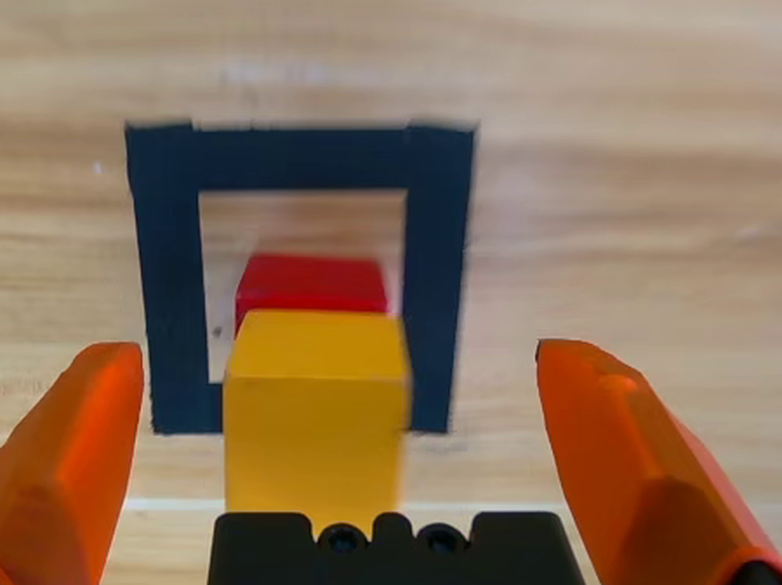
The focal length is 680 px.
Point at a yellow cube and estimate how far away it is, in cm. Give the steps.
Pixel: (315, 419)
Edges: (225, 421), (407, 421)
Span in pixels = 407 - 225 = 182 px
Physical span ≈ 3.8 cm
Depth = focal length · physical span / span in pixels = 680 · 3.8 / 182 = 14.2 cm
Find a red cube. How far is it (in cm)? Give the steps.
Pixel: (311, 283)
Edges: (237, 292), (384, 276)
Span in pixels = √((384 - 237)² + (292 - 276)²) = 148 px
Physical span ≈ 4.5 cm
Depth = focal length · physical span / span in pixels = 680 · 4.5 / 148 = 20.7 cm
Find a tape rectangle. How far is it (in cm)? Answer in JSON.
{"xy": [162, 280], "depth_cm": 21.5}
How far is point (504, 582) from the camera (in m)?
0.075
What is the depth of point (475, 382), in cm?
22.6
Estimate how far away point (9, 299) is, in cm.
21.9
